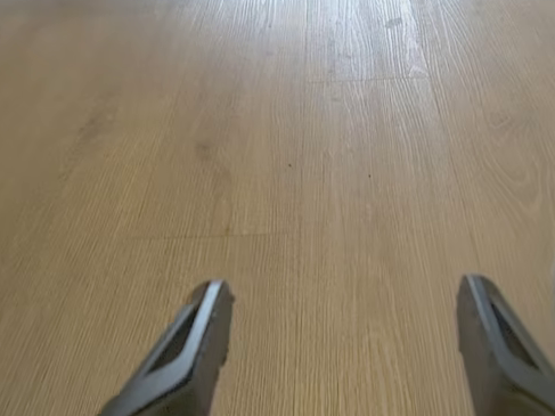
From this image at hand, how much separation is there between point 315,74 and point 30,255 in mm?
447

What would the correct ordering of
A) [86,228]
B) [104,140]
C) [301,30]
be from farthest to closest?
[301,30]
[104,140]
[86,228]

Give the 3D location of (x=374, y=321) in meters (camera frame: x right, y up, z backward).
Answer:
(0.089, -0.104, -0.510)

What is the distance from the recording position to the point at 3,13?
3.626ft

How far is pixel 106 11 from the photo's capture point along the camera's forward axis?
1.059 meters

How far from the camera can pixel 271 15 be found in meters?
0.978

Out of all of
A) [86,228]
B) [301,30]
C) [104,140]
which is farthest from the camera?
[301,30]

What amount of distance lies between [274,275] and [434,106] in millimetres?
339

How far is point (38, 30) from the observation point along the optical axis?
103.1 centimetres

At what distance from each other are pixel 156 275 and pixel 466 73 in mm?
511

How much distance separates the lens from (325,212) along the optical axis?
620 millimetres

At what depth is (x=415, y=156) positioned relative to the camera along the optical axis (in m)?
0.668

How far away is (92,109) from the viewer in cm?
82.7

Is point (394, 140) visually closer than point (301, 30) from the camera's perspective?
Yes

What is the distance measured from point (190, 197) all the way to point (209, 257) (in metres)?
0.099

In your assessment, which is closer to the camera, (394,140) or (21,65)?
(394,140)

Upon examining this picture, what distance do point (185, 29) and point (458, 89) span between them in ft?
1.573

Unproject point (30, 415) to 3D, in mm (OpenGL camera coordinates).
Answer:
(-205, -173, -493)

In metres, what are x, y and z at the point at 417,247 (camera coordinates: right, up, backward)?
(0.144, -0.041, -0.566)

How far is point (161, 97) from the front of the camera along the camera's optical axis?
0.829 meters

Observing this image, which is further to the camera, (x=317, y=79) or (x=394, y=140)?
(x=317, y=79)

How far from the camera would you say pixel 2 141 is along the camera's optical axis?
79.4 cm

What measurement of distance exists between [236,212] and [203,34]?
1.435 feet
